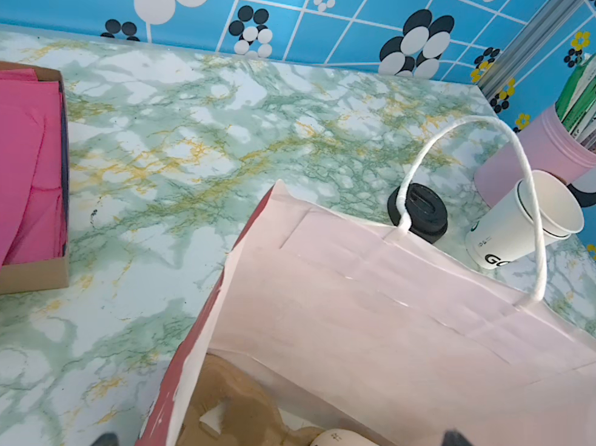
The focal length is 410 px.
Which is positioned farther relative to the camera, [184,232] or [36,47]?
[36,47]

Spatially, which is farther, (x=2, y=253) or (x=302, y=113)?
(x=302, y=113)

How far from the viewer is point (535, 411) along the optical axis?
10.19 inches

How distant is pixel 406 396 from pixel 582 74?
1.679 feet

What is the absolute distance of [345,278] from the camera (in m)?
0.22

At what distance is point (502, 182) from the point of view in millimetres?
666

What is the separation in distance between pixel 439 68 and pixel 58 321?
81.3 centimetres

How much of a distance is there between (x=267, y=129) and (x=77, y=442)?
0.41 metres

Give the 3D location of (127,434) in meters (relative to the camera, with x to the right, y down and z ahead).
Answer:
(-0.140, 0.163, 0.330)

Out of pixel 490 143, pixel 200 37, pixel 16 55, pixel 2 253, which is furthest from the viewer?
pixel 490 143

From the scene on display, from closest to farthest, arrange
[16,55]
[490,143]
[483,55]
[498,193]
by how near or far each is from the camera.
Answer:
[16,55], [498,193], [490,143], [483,55]

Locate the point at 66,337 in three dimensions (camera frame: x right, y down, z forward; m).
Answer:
(-0.202, 0.093, 0.345)

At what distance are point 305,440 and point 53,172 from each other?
322 millimetres

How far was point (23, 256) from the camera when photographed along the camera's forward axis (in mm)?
319

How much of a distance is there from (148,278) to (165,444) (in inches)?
12.24

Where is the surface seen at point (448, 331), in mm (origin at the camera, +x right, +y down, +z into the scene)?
(85, 58, 236)

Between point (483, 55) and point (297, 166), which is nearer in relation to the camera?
point (297, 166)

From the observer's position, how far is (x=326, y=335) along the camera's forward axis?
10.86 inches

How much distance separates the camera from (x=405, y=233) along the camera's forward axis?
18.6cm

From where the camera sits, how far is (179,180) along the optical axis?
0.47 metres

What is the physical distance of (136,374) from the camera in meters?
0.35

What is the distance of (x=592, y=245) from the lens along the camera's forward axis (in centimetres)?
78.9

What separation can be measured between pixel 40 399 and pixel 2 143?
0.22 m
